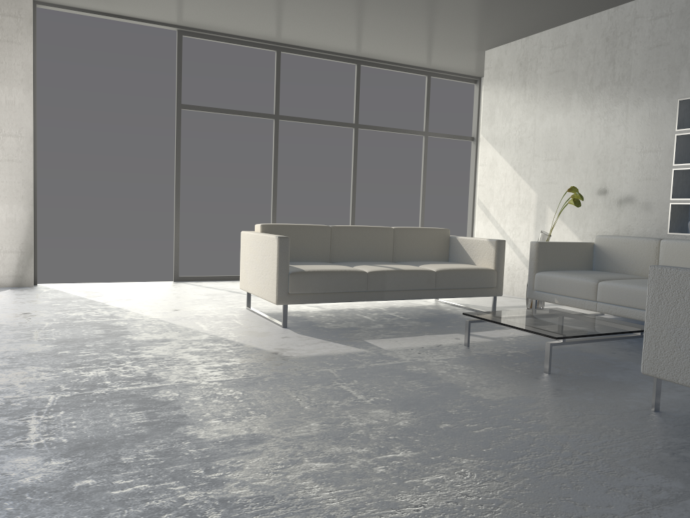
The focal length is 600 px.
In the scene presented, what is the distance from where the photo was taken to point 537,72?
5610mm

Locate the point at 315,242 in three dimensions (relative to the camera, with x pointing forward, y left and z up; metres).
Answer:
(4.55, 0.23, 0.13)

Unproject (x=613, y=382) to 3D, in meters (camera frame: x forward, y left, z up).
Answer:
(2.83, -1.27, -0.59)

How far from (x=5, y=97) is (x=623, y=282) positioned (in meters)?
5.08

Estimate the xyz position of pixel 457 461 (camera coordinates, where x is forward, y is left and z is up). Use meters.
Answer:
(1.85, -0.35, -0.63)

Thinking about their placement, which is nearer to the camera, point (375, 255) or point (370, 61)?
point (375, 255)

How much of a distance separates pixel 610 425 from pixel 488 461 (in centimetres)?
66

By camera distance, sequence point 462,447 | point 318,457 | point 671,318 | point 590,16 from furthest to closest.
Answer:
point 590,16 → point 671,318 → point 462,447 → point 318,457

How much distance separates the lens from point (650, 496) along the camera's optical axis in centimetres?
166

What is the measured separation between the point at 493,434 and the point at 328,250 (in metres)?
2.68

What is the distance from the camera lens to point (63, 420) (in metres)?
2.08

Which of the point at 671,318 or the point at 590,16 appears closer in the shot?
the point at 671,318

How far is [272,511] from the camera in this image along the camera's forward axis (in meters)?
1.51

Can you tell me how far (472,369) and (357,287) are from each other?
1265 mm

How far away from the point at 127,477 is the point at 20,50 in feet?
15.5

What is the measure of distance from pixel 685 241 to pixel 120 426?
377cm

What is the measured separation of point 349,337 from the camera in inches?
143

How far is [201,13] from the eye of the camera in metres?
5.40

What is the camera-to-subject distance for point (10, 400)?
2270mm

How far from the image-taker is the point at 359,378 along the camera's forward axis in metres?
2.75

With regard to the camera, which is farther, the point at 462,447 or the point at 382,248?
the point at 382,248

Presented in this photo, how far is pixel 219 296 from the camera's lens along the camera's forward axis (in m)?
5.14

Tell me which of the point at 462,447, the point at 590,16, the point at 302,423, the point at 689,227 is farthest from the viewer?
the point at 590,16
